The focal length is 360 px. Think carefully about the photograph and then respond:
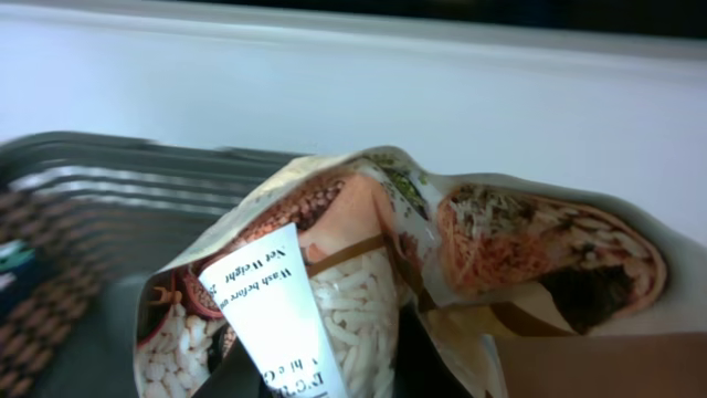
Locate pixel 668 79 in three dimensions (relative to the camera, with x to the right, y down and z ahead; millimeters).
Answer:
(367, -136, 409)

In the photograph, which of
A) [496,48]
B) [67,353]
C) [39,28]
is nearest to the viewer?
[496,48]

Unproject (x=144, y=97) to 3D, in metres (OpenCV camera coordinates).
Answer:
(-0.316, -0.153, 0.547)

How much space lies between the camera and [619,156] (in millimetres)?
478

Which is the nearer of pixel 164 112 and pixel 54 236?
pixel 54 236

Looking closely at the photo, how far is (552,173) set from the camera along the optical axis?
0.514 m

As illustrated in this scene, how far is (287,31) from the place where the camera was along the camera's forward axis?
46.1 centimetres

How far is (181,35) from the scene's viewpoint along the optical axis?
1.568 feet

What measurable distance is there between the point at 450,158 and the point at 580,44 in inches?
8.08

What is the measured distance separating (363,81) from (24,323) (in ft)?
1.648

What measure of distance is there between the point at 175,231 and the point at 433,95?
1.300 ft

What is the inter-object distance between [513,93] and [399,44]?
0.155 metres

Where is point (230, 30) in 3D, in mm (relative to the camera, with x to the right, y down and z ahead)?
(-157, -219, 467)

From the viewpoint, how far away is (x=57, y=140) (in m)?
0.411

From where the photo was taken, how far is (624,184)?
0.504m

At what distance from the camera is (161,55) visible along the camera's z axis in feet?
1.638

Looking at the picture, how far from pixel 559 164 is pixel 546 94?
113 mm

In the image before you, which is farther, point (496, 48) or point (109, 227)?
point (109, 227)

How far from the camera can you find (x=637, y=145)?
0.464 metres

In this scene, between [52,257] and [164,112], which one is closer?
[52,257]

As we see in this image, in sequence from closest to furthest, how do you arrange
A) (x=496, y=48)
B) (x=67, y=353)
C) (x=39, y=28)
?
1. (x=496, y=48)
2. (x=67, y=353)
3. (x=39, y=28)

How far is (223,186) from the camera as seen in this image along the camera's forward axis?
0.433m

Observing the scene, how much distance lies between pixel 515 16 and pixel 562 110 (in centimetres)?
13.2
